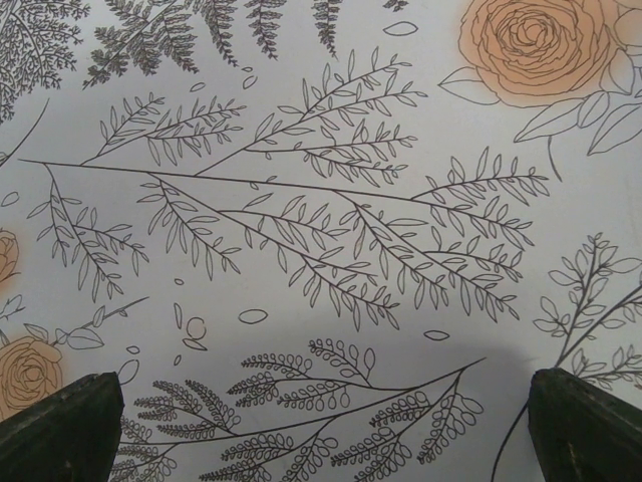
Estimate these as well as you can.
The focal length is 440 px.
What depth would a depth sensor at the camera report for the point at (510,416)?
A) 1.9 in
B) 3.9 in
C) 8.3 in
B
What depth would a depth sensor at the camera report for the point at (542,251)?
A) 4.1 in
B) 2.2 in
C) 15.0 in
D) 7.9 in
A
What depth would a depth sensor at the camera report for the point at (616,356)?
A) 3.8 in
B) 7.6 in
A
